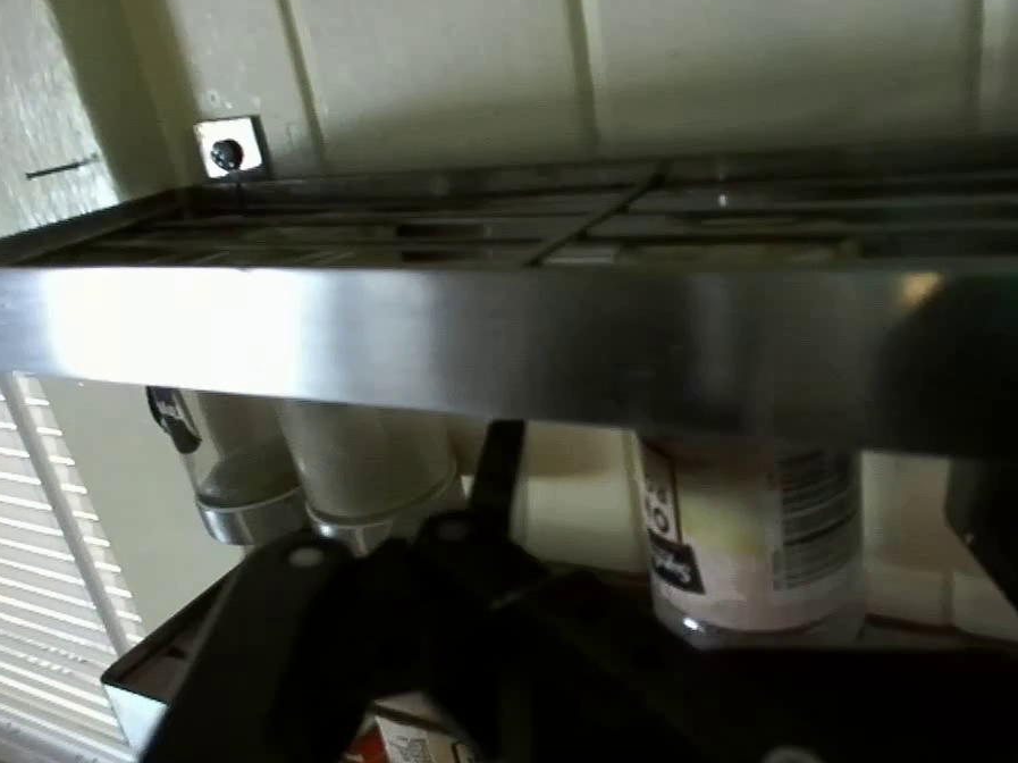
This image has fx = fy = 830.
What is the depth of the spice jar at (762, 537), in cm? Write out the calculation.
Real size ≈ 4.1 cm
Edges: (646, 542), (861, 534)
Size in the image = sqrt((861 - 646)^2 + (542 - 534)^2) = 215 px
Depth = focal length * real size / size in the image = 830 * 4.1 / 215 = 15.8 cm
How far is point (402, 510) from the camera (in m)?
0.229
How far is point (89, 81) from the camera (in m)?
0.232
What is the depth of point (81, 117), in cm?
23.5
